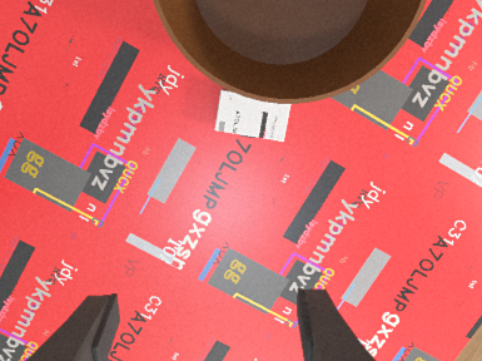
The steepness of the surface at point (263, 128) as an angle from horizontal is 0 degrees.
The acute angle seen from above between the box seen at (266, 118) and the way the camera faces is 82 degrees.
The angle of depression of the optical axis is 73 degrees.
